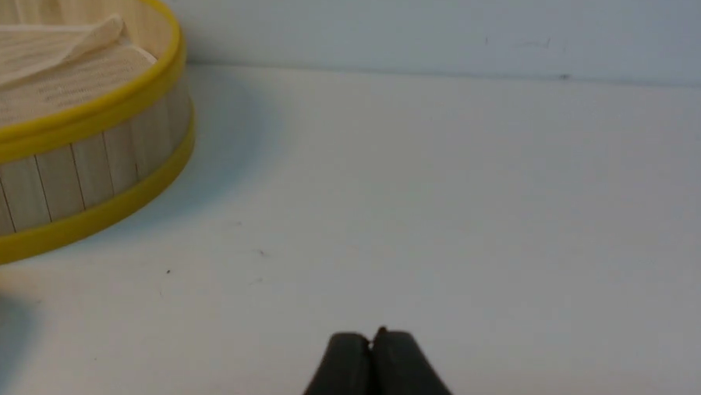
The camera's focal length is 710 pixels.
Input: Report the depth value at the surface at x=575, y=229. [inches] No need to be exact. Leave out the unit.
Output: 17
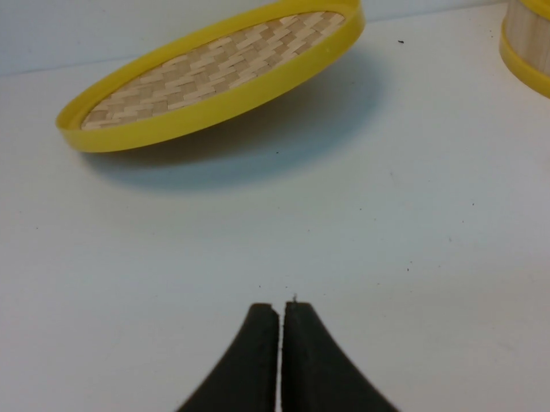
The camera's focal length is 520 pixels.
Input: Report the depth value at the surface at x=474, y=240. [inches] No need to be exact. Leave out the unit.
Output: 12
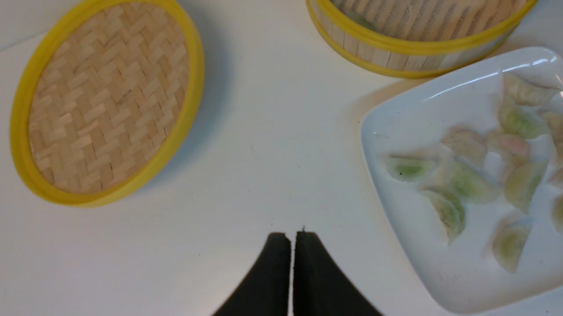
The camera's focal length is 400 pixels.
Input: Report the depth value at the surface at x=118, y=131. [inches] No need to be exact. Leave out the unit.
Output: 17
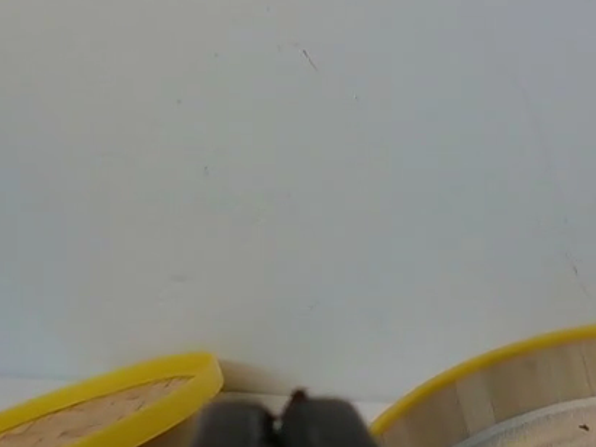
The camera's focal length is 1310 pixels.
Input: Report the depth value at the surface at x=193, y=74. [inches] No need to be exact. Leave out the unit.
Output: 31
